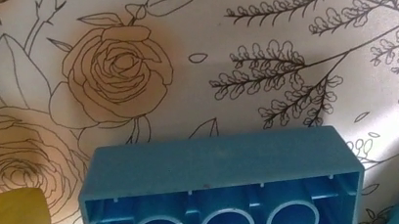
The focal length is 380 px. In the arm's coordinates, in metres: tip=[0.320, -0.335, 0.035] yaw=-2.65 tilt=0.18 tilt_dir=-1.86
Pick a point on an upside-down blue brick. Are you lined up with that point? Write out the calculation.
Upside-down blue brick: pixel (219, 219)
Where the gripper would land: (229, 202)
Error right in the image ≈ -0.003 m
Error up in the image ≈ -0.005 m
Image right, in the arm's axes = (cos(yaw), sin(yaw)) = (cos(-2.65), sin(-2.65)) = (-0.882, -0.472)
Image up, in the arm's axes = (-sin(yaw), cos(yaw)) = (0.472, -0.882)
Move = error right · image right + error up · image up = -0.003 · (-0.882, -0.472) + (-0.005) · (0.472, -0.882) = (0.000, 0.006) m
Target = tip + move = (0.320, -0.335) + (0.000, 0.006) = (0.320, -0.329) m
Length of the move = √(0.000² + 0.006²) = 0.006 m
Lined up (within 0.02 m)? 0.006 < 0.02, so yes
